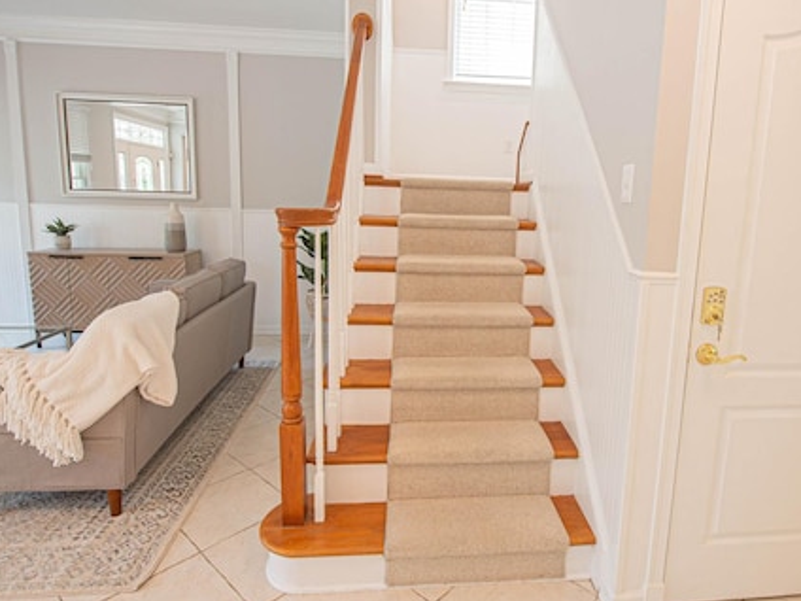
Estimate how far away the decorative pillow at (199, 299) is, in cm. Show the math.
Endpoints: (213, 268), (179, 325)
Actual size ≈ 38.5 cm
Size in the image = √((213 − 179)² + (325 − 268)²) = 66 px
Focal length ≈ 490 px
Depth = focal length × actual size / size in the image = 490 × 38.5 / 66 = 285.8 cm
